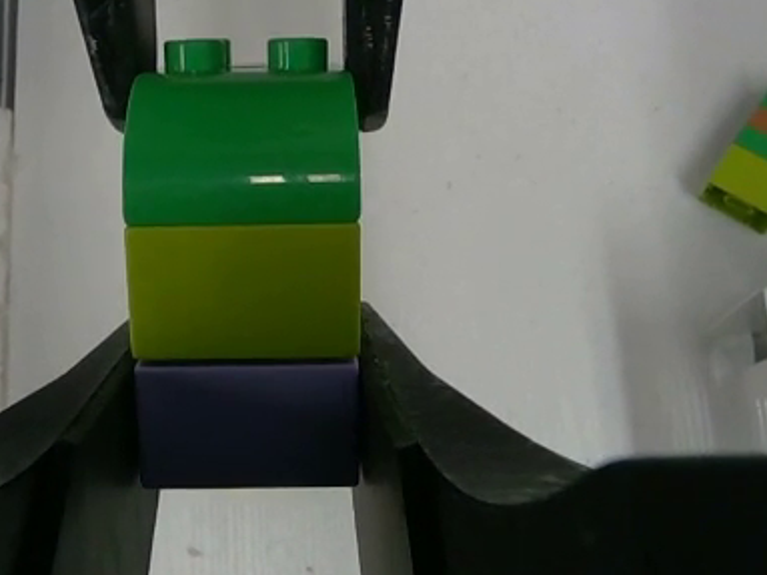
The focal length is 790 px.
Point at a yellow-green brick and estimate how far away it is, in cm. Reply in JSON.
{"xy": [231, 293], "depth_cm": 11.1}
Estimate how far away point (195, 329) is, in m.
0.112
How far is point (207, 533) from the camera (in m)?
0.395
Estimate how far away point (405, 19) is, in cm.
42.4
